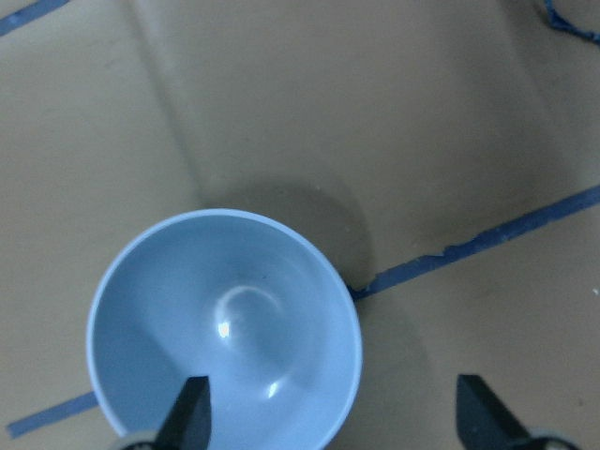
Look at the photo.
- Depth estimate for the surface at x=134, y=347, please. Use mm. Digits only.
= 229
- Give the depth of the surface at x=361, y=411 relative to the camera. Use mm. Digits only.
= 258
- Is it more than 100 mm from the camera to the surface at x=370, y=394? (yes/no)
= Yes
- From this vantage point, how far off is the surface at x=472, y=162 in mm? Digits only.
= 251
